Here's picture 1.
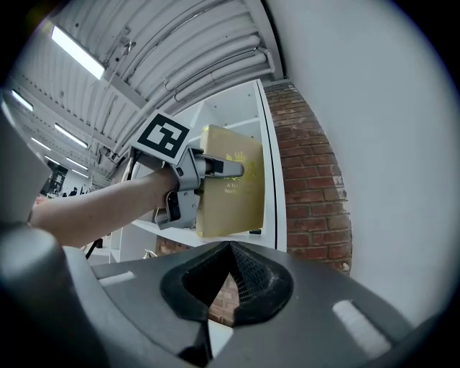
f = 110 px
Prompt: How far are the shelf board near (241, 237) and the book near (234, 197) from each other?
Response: around 79mm

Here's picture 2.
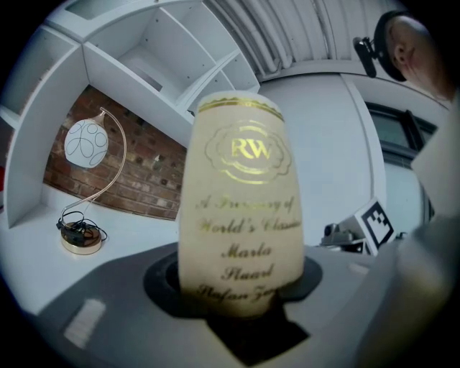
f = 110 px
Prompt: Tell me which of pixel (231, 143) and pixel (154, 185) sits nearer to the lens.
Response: pixel (231, 143)

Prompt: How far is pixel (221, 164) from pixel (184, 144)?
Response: around 576mm

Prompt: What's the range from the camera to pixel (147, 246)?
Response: around 337mm

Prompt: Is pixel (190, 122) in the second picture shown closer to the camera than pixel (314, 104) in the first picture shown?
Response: yes

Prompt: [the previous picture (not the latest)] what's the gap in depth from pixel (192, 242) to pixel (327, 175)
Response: around 179mm

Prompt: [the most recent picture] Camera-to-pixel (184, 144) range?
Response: around 539mm

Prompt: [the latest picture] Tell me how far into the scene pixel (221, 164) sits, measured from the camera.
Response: around 60mm

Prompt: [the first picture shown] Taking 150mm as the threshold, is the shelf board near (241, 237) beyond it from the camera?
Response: yes

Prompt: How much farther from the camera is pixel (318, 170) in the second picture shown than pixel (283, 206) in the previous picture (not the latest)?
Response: 406mm

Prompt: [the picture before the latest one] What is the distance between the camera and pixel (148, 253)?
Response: around 355mm

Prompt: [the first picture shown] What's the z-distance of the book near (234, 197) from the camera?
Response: around 216mm

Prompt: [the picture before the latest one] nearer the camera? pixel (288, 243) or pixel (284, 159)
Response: pixel (288, 243)

